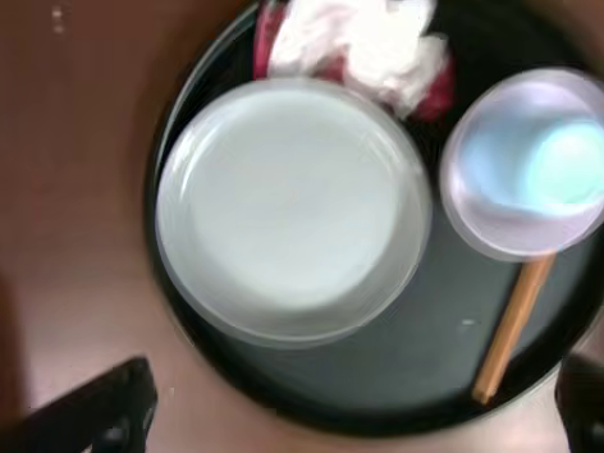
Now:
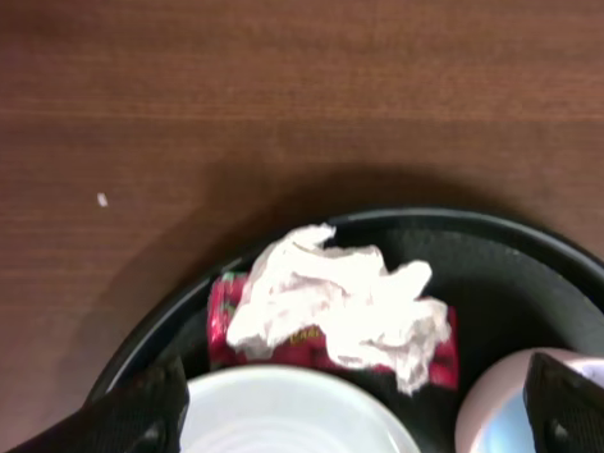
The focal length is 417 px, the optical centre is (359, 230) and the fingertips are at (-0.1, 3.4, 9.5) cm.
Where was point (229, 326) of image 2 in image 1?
[272, 48]
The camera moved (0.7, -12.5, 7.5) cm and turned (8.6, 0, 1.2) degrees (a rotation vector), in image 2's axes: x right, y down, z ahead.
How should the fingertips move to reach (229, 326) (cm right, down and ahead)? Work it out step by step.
Match in image 1: (272, 48)
Lens distortion: small
Corrected for the turn = (272, 48) rotated by (-8.6, 0, -1.2) degrees = (273, 120)
Parallax in y = 120 - 326 = -206 px
Pixels from centre = 120 - 230 = -110 px
Depth = (focal length * move down - pixels from centre * move ahead) / parallax = (417 * (-12.5) - (-110) * 7.5) / (-206) = (-5212.5 - (-825)) / (-206) = -4387.5 / (-206) = 21.3 cm
Right of the camera = (x - centre x) * depth / focal length = (229 - 359) * 21.3 / 417 = -6.6 cm
Down from the camera = (y - centre y) * depth / focal length = (326 - 230) * 21.3 / 417 = 4.9 cm
Offset = (right, down, depth) - fingertips = (-6.6, 4.9, 21.3) - (-0.1, 3.4, 9.5) = (-6.5, 1.5, 11.8) cm
Would closing now pinch that exact spot? no
